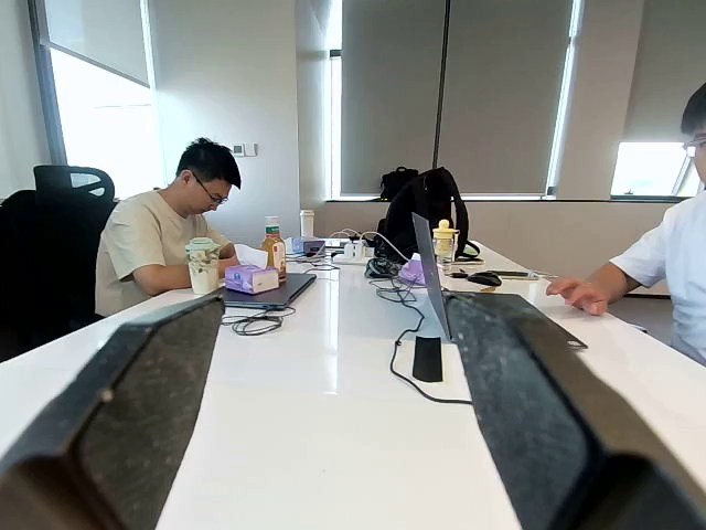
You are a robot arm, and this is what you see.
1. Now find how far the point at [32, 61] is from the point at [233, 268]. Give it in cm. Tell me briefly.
Straight line: 154.9 cm.
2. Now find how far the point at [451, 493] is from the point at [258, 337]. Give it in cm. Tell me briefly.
Just about 44.7 cm.
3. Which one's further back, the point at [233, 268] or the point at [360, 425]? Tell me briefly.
The point at [233, 268], I'd say.
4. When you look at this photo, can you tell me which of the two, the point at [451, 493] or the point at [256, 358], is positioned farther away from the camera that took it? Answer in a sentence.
The point at [256, 358] lies farther out.
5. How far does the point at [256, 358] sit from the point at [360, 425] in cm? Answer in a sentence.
My estimate is 24.4 cm.
